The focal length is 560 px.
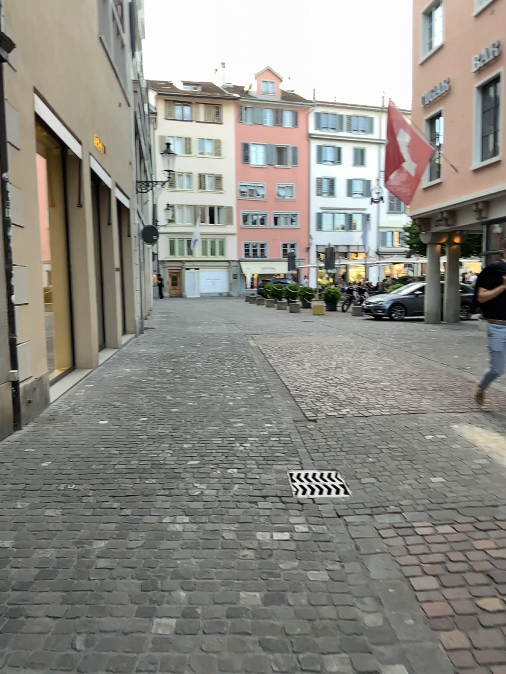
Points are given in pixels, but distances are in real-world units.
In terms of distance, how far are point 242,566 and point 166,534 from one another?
513mm

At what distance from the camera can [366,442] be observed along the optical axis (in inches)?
184

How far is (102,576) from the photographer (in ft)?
8.30

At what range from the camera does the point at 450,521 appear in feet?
10.3

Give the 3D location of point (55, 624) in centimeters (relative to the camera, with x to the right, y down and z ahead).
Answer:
(-77, 115, 219)

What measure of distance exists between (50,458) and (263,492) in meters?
1.70

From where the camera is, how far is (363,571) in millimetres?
2641

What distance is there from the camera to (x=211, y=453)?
4395 millimetres

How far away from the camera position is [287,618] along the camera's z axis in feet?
7.40

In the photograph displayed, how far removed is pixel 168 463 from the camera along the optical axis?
4113 millimetres

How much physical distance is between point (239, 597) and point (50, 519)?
1319 millimetres

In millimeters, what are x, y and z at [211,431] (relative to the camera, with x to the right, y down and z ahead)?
(-363, 903, 4957)

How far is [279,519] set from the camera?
127 inches

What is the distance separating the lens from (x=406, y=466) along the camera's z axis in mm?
4078

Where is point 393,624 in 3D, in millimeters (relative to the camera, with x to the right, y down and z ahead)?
(558, 1168, 2227)
